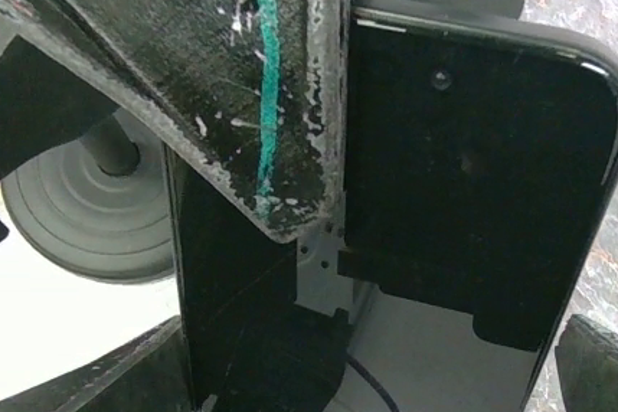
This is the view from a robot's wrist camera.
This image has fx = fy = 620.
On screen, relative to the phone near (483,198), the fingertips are lower.
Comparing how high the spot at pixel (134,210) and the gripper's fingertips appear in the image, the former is higher.
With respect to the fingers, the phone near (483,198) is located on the right.
